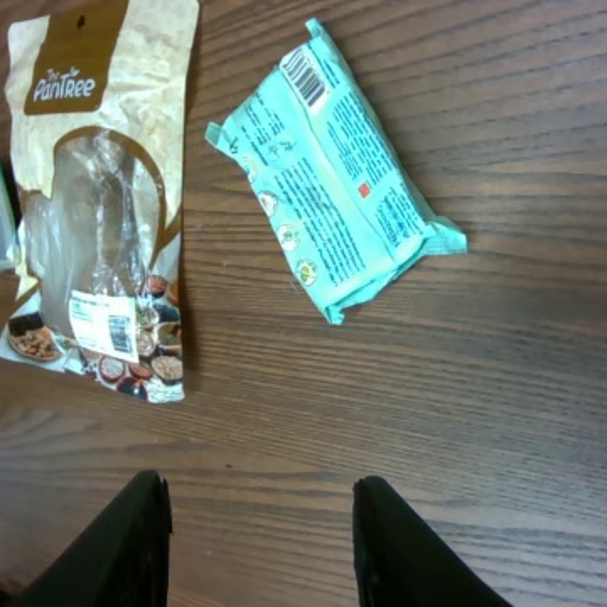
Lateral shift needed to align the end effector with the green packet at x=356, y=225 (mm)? right: 35
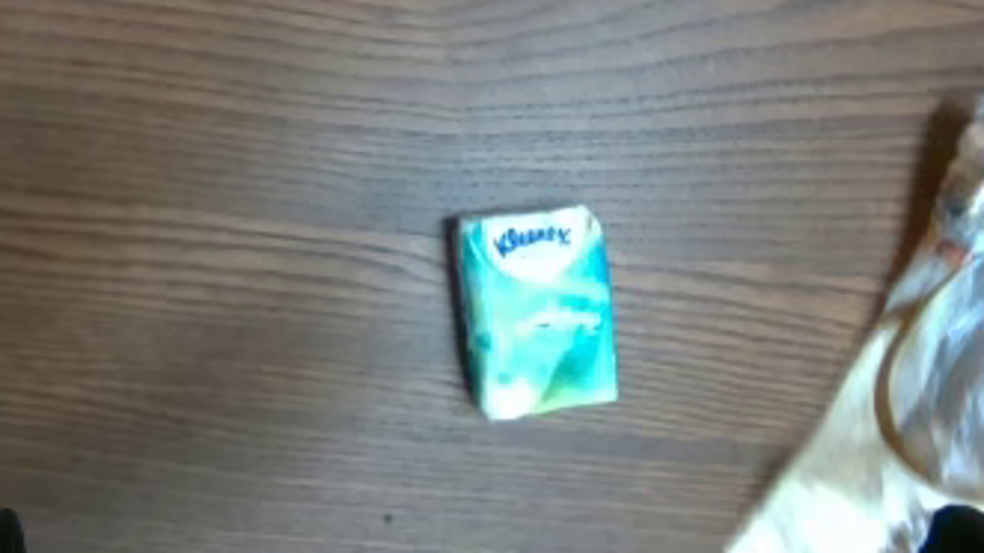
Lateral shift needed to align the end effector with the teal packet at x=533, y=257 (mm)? right: 28
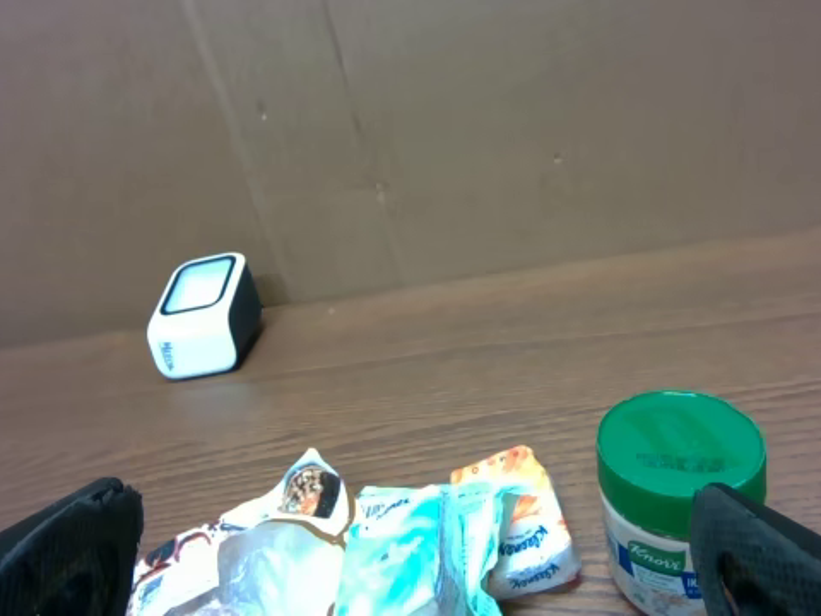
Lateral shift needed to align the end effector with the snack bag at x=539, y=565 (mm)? right: 53
